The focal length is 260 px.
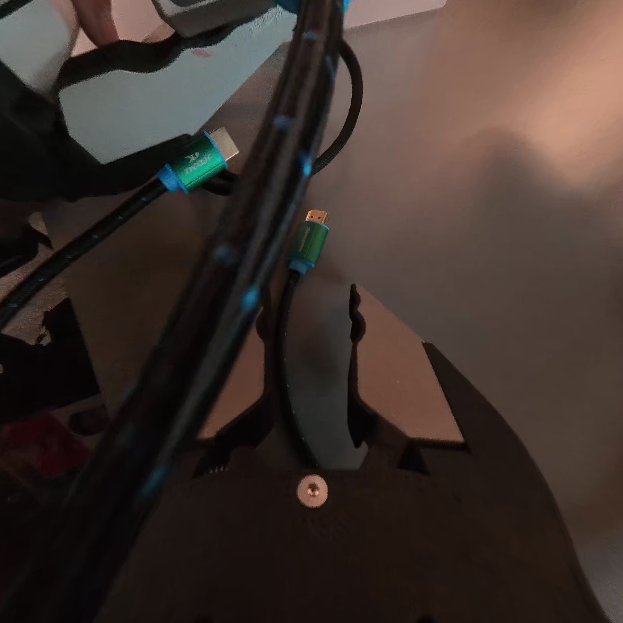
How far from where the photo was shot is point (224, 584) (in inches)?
1.54

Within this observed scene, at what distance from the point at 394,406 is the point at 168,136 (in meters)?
0.127

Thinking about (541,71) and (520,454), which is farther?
(541,71)

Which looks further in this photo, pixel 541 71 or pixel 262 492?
pixel 541 71

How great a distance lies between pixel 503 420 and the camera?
6.8cm

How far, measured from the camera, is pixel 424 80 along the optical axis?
203mm

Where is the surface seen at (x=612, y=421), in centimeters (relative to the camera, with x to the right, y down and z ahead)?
(16.3, 6.0, 14.2)

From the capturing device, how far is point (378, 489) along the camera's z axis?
5.0 centimetres

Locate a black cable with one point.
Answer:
(280, 355)

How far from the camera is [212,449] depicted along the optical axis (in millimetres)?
62

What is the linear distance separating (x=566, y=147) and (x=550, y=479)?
0.722 feet

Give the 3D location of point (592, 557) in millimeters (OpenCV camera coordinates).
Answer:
(135, 119, 126)

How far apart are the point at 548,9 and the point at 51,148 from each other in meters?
0.383

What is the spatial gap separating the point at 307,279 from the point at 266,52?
0.100 meters

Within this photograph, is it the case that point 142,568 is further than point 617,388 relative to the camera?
No

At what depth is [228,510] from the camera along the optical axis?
4.7 cm

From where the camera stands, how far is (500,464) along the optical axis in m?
0.058

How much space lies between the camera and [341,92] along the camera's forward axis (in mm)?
200
